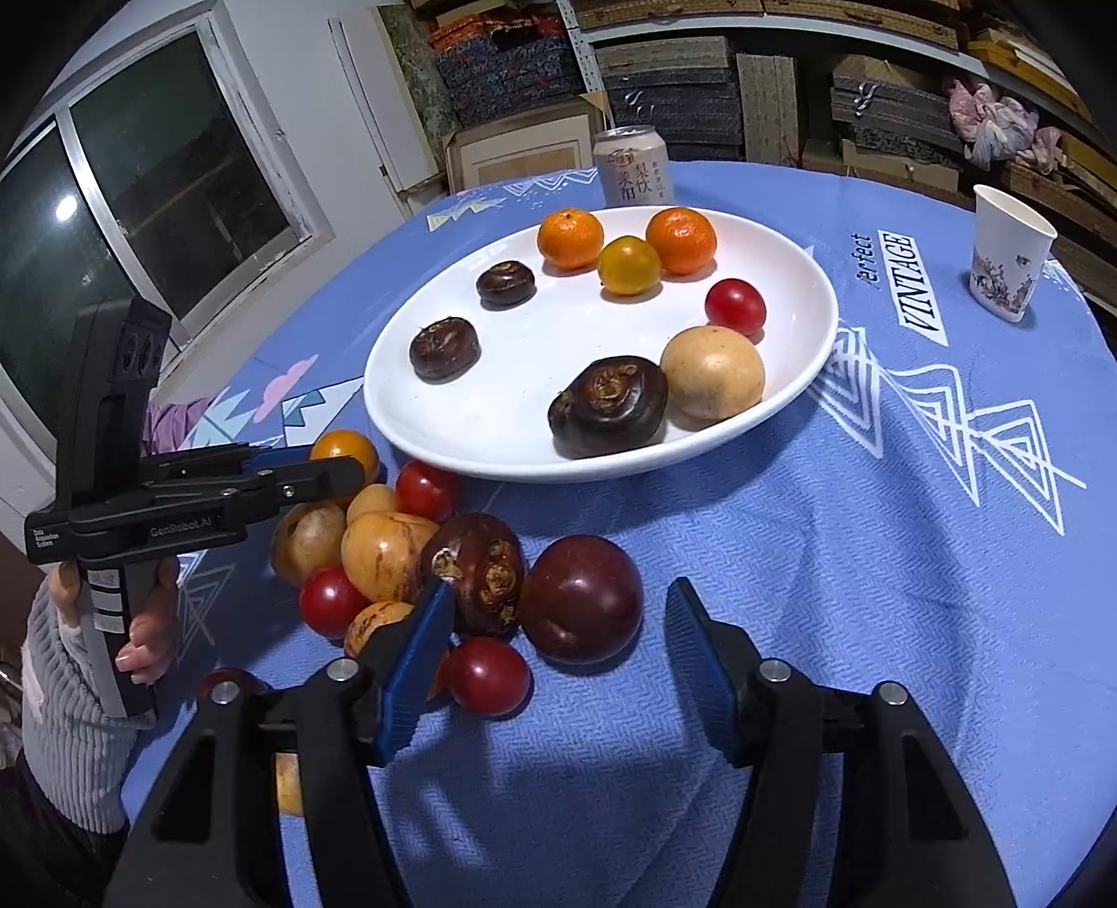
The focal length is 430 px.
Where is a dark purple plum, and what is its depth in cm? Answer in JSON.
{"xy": [581, 596], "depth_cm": 11.7}
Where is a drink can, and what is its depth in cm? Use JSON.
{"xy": [632, 167], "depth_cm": 29.0}
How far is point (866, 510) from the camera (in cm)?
13.4
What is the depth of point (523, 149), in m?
1.102
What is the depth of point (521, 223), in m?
0.413
